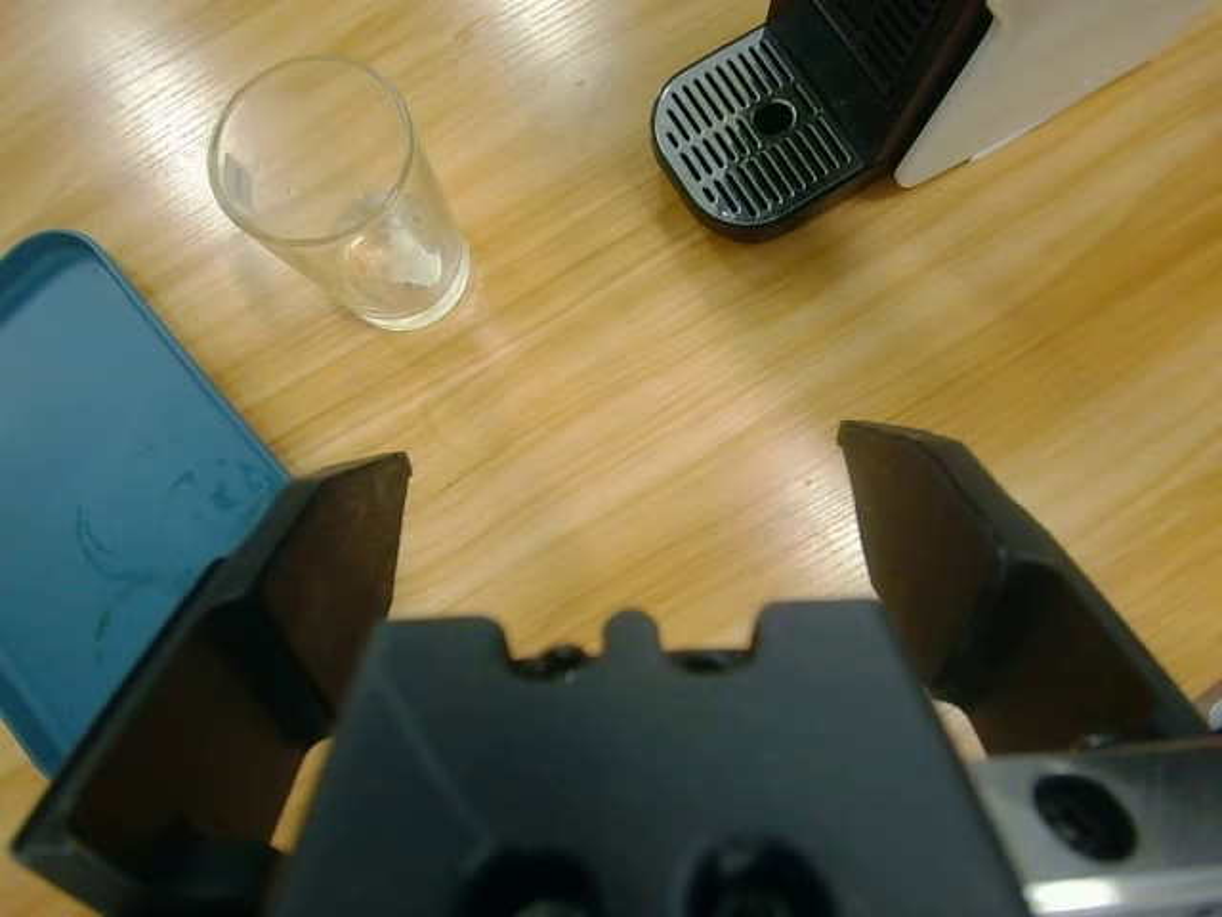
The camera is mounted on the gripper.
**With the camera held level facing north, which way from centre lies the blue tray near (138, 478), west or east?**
west

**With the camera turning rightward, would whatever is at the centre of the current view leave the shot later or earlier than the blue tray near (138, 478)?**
later

